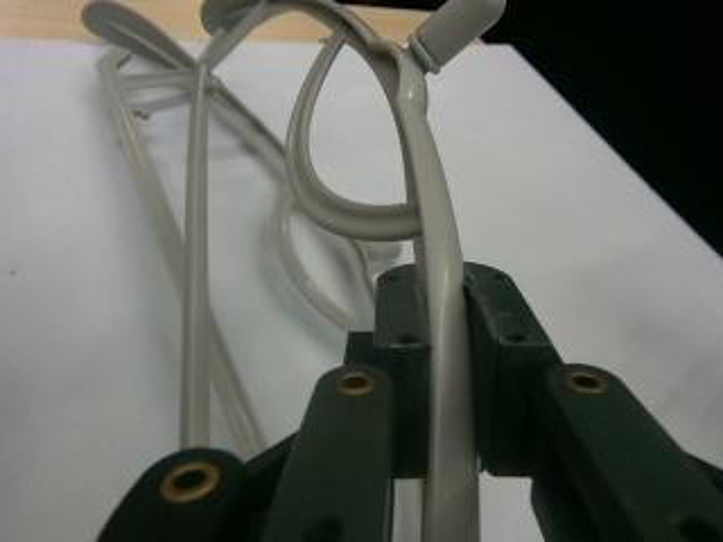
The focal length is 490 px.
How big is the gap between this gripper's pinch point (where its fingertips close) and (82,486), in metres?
0.160

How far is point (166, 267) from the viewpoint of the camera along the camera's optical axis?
0.829ft

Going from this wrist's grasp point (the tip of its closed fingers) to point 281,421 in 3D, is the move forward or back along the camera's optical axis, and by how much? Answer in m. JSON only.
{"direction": "forward", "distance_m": 0.116}

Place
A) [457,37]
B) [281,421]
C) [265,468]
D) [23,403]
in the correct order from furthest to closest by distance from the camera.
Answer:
[281,421] → [23,403] → [457,37] → [265,468]

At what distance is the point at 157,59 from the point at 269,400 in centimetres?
23.9

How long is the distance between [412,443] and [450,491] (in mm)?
10

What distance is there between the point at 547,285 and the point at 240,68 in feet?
0.919

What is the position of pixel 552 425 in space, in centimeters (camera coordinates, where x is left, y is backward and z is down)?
(-2.7, -6.6, 2.2)

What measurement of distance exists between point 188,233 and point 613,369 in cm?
29.3

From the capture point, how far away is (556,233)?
406mm

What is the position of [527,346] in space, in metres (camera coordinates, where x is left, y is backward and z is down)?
(-0.026, -0.076, 0.012)

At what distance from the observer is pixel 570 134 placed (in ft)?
1.752

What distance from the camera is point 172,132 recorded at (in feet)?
1.008

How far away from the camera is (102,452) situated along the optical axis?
0.196m

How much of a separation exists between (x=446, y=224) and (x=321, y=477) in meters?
0.086

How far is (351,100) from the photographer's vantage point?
1.318 feet

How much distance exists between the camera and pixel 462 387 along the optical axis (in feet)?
0.292

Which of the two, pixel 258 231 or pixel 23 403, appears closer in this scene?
pixel 23 403

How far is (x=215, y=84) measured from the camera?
13.43 inches

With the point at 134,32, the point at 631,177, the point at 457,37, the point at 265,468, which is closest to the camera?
the point at 265,468

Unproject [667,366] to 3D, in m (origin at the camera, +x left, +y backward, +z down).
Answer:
(-0.237, -0.360, 0.075)

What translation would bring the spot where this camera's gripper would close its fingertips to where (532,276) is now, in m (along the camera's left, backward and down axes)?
(-0.110, -0.247, -0.003)

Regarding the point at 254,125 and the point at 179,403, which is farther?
the point at 254,125

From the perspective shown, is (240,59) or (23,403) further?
(240,59)

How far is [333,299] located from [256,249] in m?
0.051

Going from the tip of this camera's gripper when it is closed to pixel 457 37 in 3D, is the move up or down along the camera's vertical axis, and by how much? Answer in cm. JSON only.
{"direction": "up", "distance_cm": 9.2}

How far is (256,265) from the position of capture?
27.4cm
